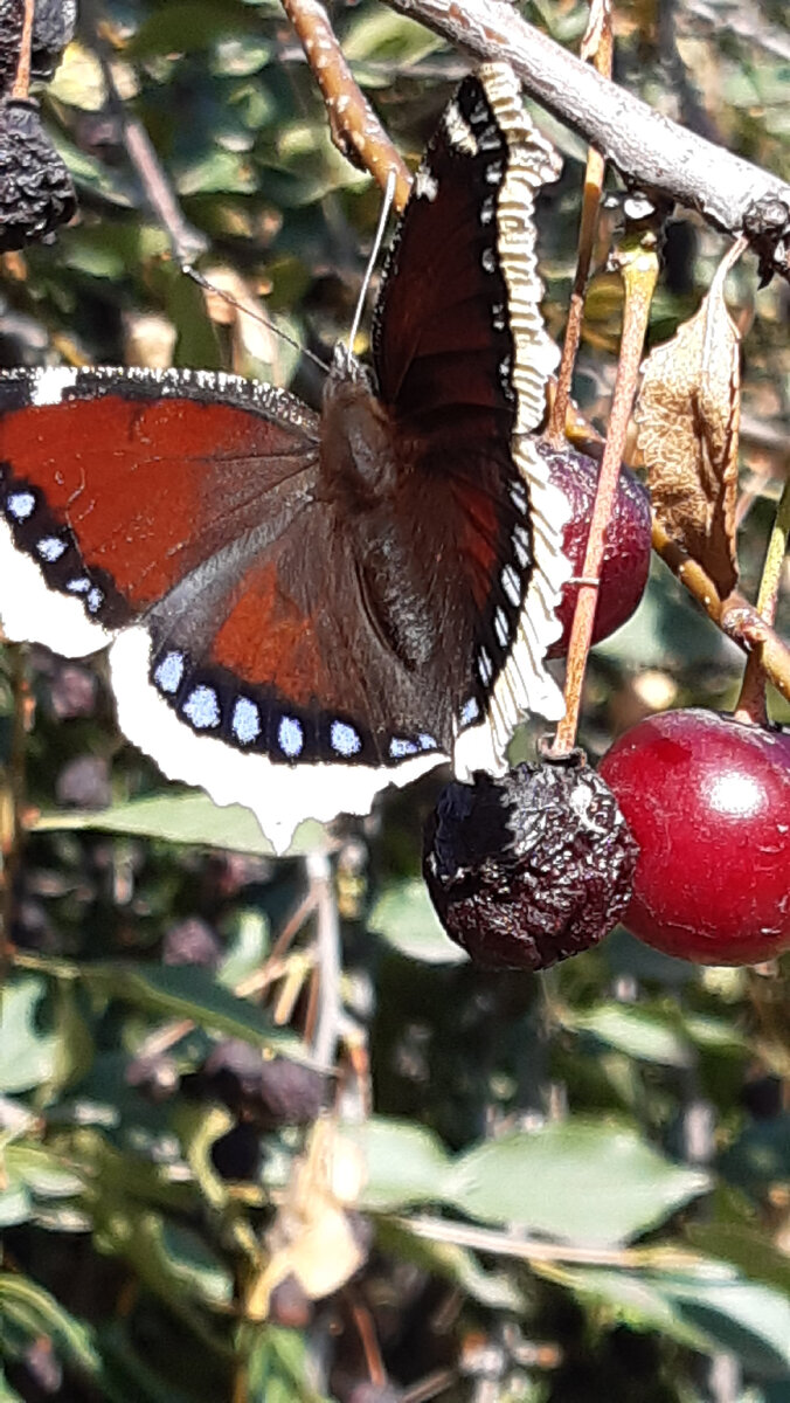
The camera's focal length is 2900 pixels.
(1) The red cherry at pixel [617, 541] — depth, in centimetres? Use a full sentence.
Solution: The red cherry at pixel [617, 541] has a depth from the camera of 22.0 centimetres.
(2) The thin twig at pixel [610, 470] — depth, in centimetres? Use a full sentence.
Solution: The thin twig at pixel [610, 470] has a depth from the camera of 20.4 centimetres.
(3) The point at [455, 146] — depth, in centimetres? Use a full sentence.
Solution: The point at [455, 146] has a depth from the camera of 20.1 centimetres.
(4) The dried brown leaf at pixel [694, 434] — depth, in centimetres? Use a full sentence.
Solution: The dried brown leaf at pixel [694, 434] has a depth from the camera of 21.8 centimetres.
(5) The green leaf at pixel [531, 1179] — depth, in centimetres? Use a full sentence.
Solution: The green leaf at pixel [531, 1179] has a depth from the camera of 30.0 centimetres.
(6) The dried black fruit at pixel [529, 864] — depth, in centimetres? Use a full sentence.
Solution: The dried black fruit at pixel [529, 864] has a depth from the camera of 21.8 centimetres.
